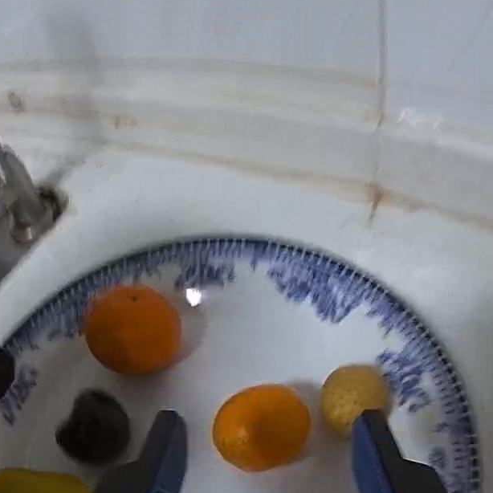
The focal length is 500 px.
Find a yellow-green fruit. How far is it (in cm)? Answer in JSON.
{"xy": [352, 388], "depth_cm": 17.4}
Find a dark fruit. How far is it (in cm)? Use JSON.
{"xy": [94, 434], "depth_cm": 17.8}
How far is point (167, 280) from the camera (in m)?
0.23
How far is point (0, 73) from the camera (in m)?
0.36
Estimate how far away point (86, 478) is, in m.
0.18
